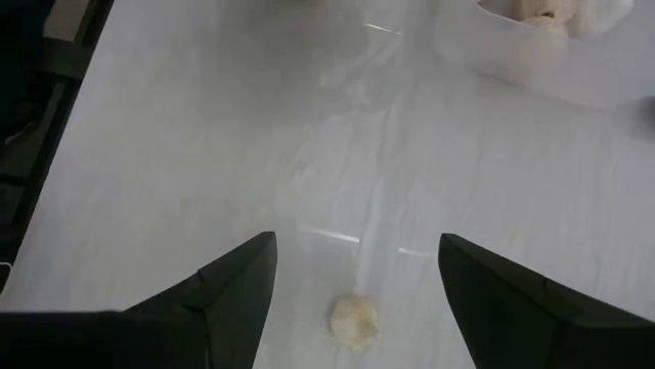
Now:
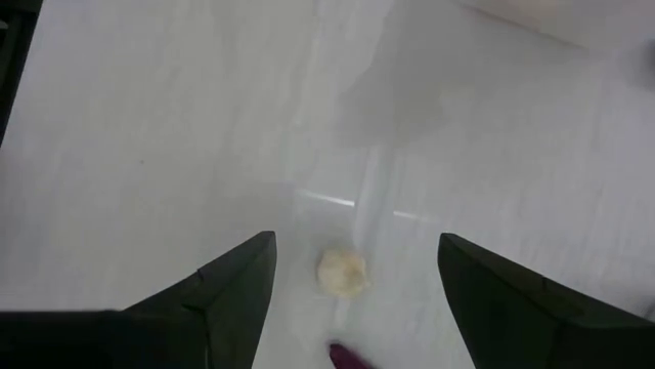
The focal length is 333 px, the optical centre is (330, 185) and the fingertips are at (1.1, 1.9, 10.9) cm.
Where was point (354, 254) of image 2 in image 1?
[365, 304]
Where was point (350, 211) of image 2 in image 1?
[355, 249]
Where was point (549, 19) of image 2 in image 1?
[547, 81]
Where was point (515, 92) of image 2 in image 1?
[517, 144]
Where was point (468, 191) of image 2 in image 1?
[472, 232]
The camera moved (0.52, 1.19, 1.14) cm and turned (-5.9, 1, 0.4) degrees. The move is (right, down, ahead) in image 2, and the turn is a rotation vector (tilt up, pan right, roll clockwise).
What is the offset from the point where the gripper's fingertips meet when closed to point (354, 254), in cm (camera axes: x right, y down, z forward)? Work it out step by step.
Match in image 1: (365, 304)
Lens distortion: small, but the shift is too small to rely on once the turn is undone
Depth by eye ≈ 23.3 cm
Right of the camera = (x − centre x) × depth ÷ focal length = (354 − 330) × 23.3 ÷ 333 = 1.7 cm
Down from the camera = (y − centre y) × depth ÷ focal length = (254 − 185) × 23.3 ÷ 333 = 4.8 cm
Offset = (right, down, depth) − fingertips = (1.7, 4.8, 23.3) − (1.1, 1.9, 10.9) = (0.6, 2.9, 12.4) cm
Is that point where the fingertips would close? no
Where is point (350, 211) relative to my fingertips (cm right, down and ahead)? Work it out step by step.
Match in image 1: (355, 249)
Lens distortion: small
Corrected for the turn = (355, 249) rotated by (5.9, -1, -0.4) degrees = (349, 214)
Shift in y = 214 − 211 = 3 px, too small to triangulate
Depth by eye ≈ 23.4 cm
Right of the camera = (x − centre x) × depth ÷ focal length = (350 − 330) × 23.4 ÷ 333 = 1.4 cm
Down from the camera = (y − centre y) × depth ÷ focal length = (211 − 185) × 23.4 ÷ 333 = 1.8 cm
Offset = (right, down, depth) − fingertips = (1.4, 1.8, 23.4) − (1.1, 1.9, 10.9) = (0.3, -0.1, 12.5) cm
Is that point where the fingertips would close? no
